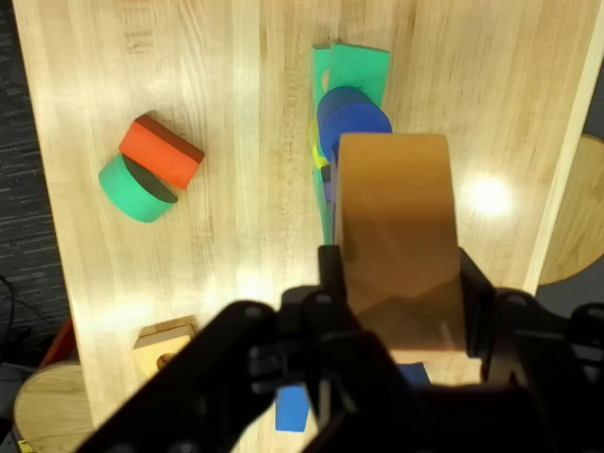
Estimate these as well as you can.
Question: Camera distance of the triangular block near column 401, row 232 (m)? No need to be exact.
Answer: 0.15 m

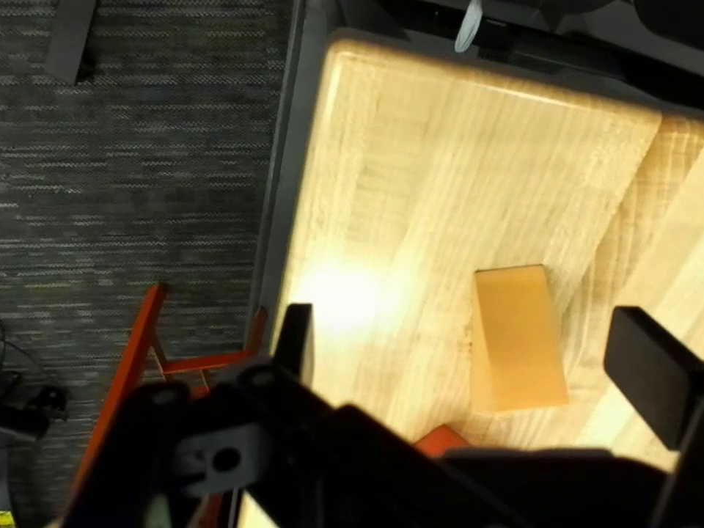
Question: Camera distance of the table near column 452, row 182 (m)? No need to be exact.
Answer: 0.26 m

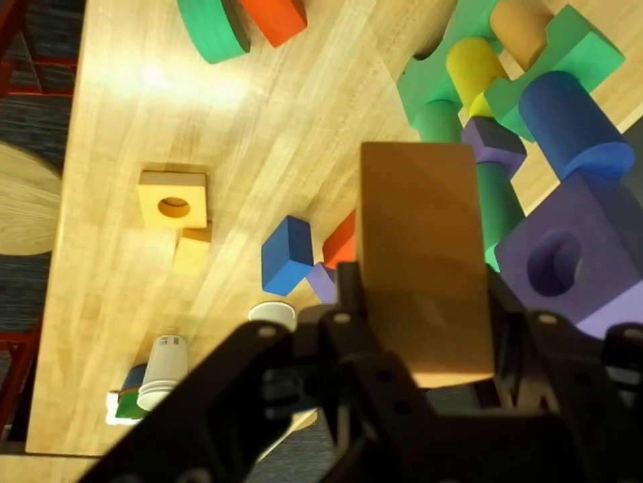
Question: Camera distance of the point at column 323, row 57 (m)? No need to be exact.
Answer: 0.49 m

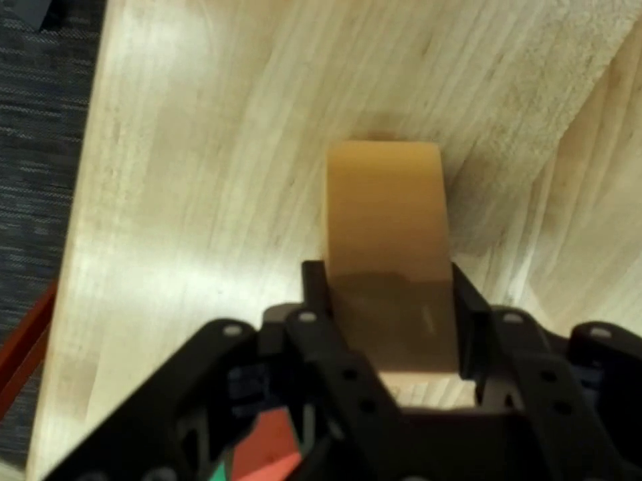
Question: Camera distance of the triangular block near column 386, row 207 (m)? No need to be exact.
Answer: 0.15 m

